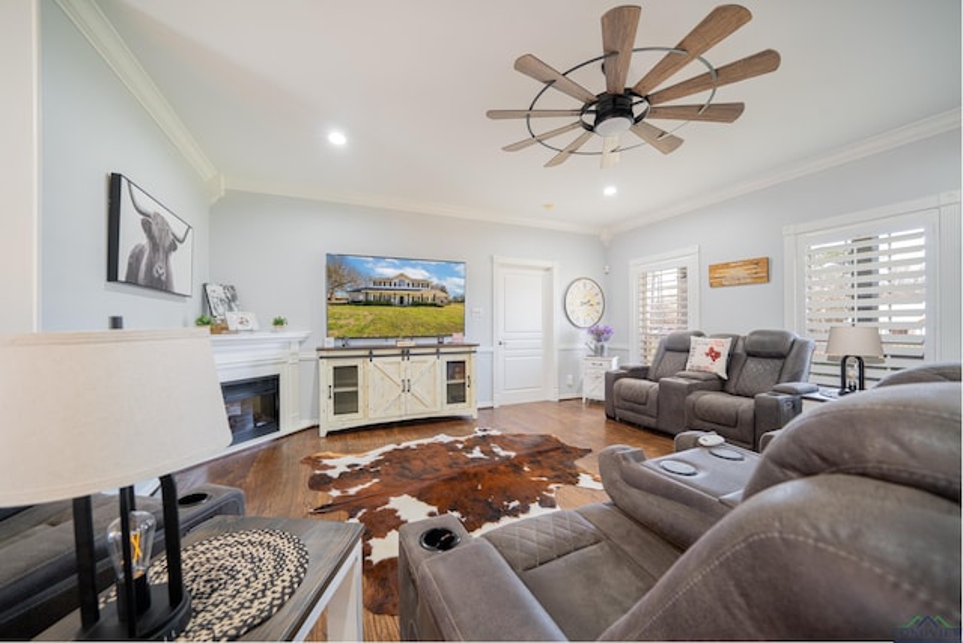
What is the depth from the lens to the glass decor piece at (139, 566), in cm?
65.2
